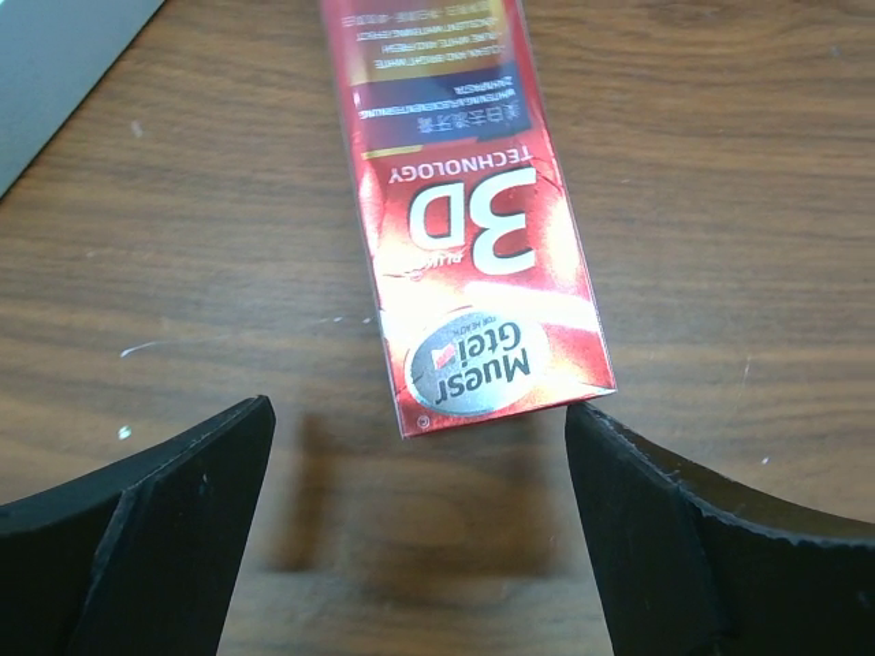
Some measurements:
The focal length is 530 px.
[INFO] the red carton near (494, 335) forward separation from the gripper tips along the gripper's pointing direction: 0.3 inches
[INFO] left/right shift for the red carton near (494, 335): right 0.8 inches
